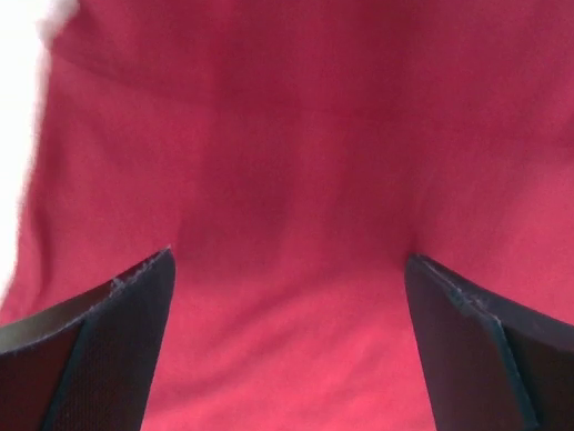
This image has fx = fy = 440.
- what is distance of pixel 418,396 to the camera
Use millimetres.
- approx. 184 mm
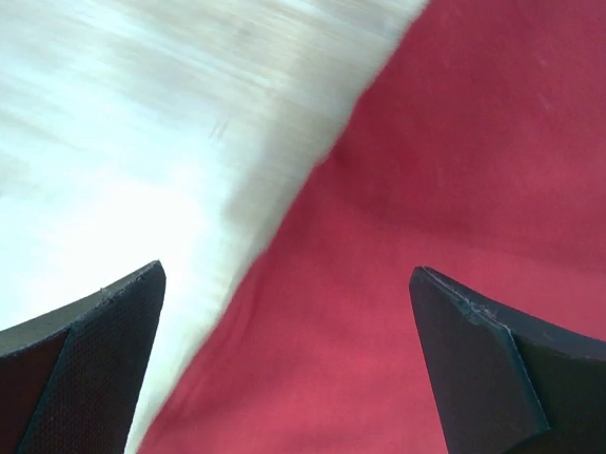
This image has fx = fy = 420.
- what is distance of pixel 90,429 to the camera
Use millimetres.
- approx. 93 mm
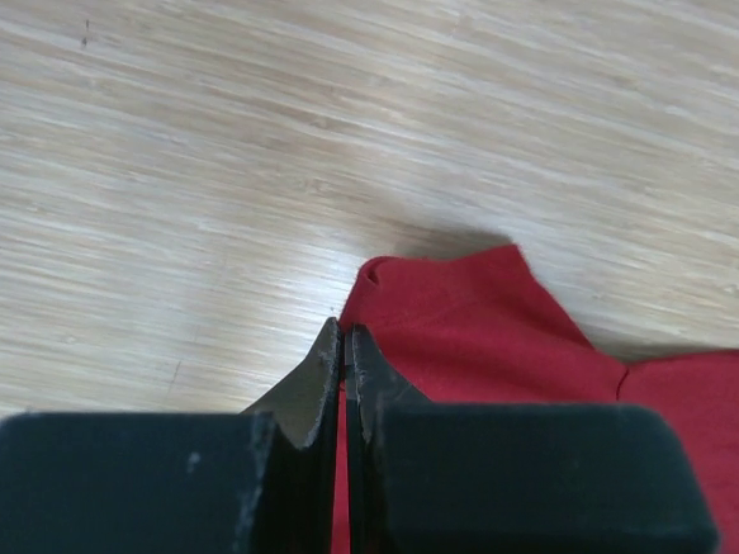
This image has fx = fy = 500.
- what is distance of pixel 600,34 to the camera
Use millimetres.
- approx. 265 mm
